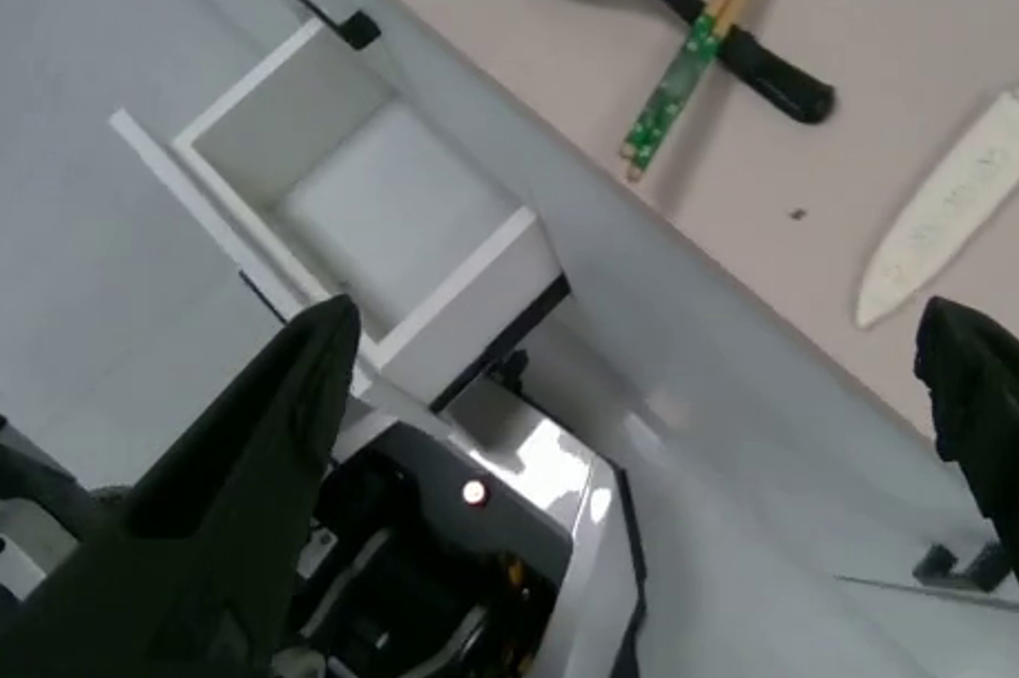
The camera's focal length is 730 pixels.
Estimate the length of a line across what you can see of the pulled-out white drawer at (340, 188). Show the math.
Actual span ≈ 34.3 cm
Edges: (243, 78), (483, 351)
Span in pixels = √((483 - 243)² + (351 - 78)²) = 363 px
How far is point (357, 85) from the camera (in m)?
0.759
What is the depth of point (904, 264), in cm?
25.8
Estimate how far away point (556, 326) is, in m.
1.011
